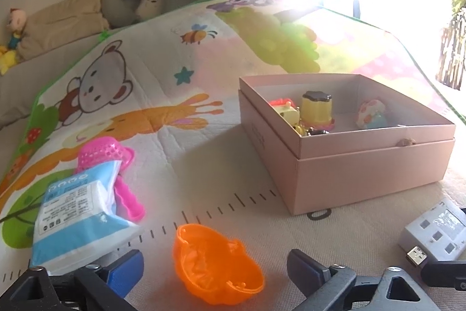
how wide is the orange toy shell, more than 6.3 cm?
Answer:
Nope.
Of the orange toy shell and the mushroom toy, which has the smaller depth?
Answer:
The orange toy shell.
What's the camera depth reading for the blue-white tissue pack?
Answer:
15.9 cm.
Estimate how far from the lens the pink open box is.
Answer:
17.4 cm.
